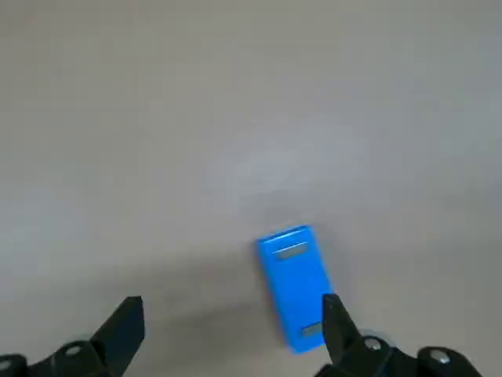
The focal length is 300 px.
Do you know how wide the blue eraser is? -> 5.3 cm
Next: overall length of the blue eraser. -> 10.8 cm
